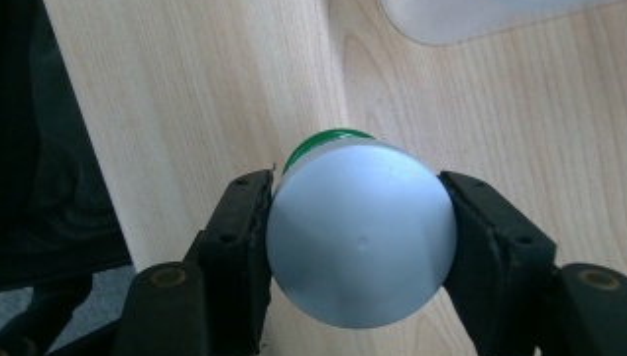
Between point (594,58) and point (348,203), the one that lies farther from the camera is point (594,58).
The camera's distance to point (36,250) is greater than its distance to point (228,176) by 15 centimeters.
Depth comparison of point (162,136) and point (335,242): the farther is point (162,136).
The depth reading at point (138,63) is 20 centimeters.
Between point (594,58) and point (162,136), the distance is 22 centimeters.
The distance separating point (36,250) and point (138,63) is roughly 25 centimeters.
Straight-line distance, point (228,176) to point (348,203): 14 centimeters.
